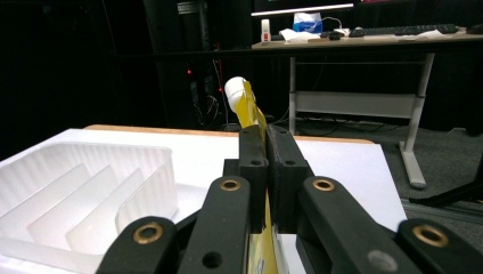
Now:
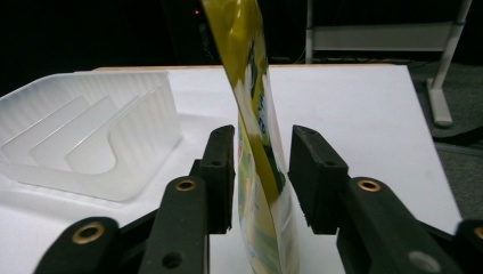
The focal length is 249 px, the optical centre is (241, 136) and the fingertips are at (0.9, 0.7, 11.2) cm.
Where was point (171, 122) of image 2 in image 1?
[170, 196]
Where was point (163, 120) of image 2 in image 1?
[163, 194]
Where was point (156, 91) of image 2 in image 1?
[161, 170]
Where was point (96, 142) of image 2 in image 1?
[98, 218]
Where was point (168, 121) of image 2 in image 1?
[167, 195]
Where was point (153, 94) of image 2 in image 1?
[158, 172]
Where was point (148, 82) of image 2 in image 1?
[151, 157]
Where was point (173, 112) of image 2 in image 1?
[172, 185]
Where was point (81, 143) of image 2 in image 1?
[83, 219]
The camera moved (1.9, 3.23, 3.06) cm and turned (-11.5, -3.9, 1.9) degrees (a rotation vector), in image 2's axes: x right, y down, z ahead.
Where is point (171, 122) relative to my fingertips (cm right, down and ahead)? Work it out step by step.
Match in image 1: (170, 196)
Lens distortion: small
Corrected for the turn = (170, 196) rotated by (11.5, 3.9, -1.9) degrees = (191, 146)
Parallax in y = 146 - 122 = 24 px
Pixels from centre = 146 - 136 = 10 px
Depth = (focal length * move down - pixels from centre * move ahead) / parallax = (249 * 3.23 - 10 * 3.06) / 24 = (804.27 - 30.6) / 24 = 773.67 / 24 = 32.2 cm
Right of the camera = (x - centre x) * depth / focal length = (171 - 241) * 32.2 / 249 = -9.1 cm
Down from the camera = (y - centre y) * depth / focal length = (122 - 136) * 32.2 / 249 = -1.8 cm
From the fingertips = (right, down, depth) - fingertips = (-9.1, -1.8, 32.2) - (0.9, 0.7, 11.2) = (-10.0, -2.5, 21.0) cm
Would closing now pinch that exact spot? no
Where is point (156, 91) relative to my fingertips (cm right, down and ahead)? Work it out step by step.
Match in image 1: (161, 170)
Lens distortion: small
Corrected for the turn = (161, 170) rotated by (11.5, 3.9, -1.9) degrees = (180, 122)
Parallax in y = 122 - 91 = 31 px
Pixels from centre = 122 - 136 = -14 px
Depth = (focal length * move down - pixels from centre * move ahead) / parallax = (249 * 3.23 - (-14) * 3.06) / 31 = (804.27 - (-42.84)) / 31 = 847.11 / 31 = 27.3 cm
Right of the camera = (x - centre x) * depth / focal length = (156 - 241) * 27.3 / 249 = -9.3 cm
Down from the camera = (y - centre y) * depth / focal length = (91 - 136) * 27.3 / 249 = -4.9 cm
From the fingertips = (right, down, depth) - fingertips = (-9.3, -4.9, 27.3) - (0.9, 0.7, 11.2) = (-10.2, -5.6, 16.1) cm
Would closing now pinch that exact spot? no
